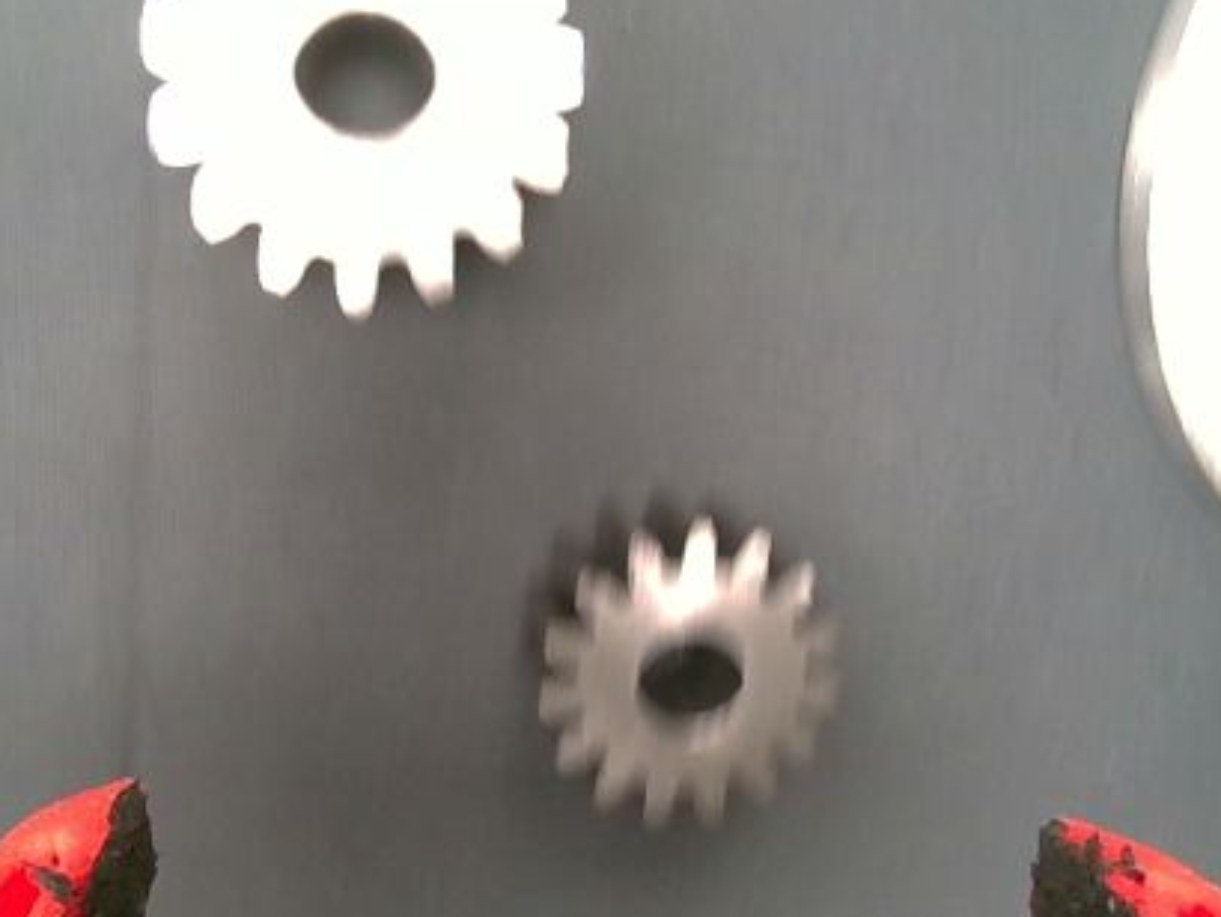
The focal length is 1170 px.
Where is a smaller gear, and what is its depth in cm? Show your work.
Pixel: (686, 677)
Edge pixels: (546, 674), (835, 674)
Size in pixels = 835 - 546 = 289 px
Actual size ≈ 4.2 cm
Distance from the camera = focal length × actual size / size in pixels = 1170 × 4.2 / 289 = 17.0 cm
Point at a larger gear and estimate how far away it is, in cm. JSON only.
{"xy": [361, 72], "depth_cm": 15.4}
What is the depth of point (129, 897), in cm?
8.9
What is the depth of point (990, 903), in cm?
20.8
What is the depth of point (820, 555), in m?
0.185
